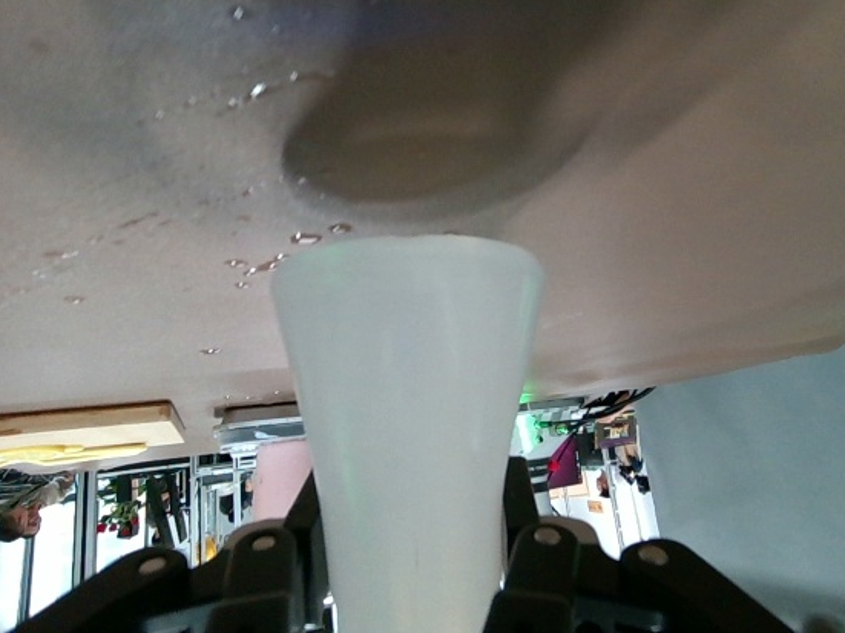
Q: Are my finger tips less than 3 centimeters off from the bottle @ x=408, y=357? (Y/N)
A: N
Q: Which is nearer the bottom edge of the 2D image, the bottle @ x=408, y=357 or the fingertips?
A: the fingertips
